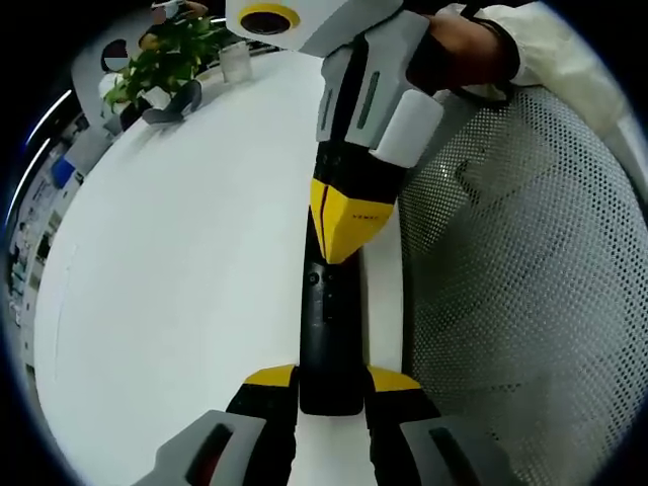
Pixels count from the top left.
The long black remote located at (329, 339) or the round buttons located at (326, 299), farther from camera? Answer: The round buttons
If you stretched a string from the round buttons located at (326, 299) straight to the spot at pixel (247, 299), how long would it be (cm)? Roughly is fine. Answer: 6 cm
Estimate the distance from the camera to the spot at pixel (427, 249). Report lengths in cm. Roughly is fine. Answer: 15 cm
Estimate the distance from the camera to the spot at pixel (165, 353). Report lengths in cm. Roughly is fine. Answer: 12 cm
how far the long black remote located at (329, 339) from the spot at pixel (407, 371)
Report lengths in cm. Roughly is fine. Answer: 7 cm
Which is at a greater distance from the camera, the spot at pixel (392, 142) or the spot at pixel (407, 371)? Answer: The spot at pixel (407, 371)
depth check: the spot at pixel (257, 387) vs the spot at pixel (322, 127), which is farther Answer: The spot at pixel (322, 127)
